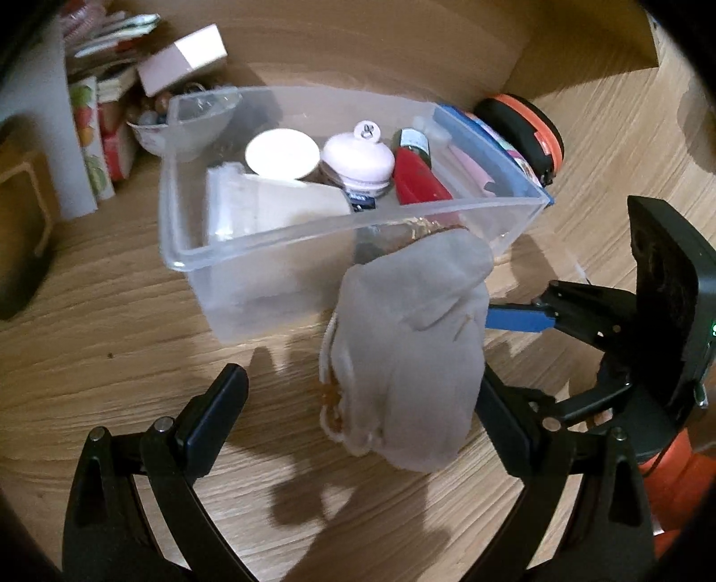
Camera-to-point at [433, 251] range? 10.1 centimetres
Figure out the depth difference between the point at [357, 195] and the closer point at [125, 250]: 6.7 centimetres
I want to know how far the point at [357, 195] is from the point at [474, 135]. 14.0 centimetres
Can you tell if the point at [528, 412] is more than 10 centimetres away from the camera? no
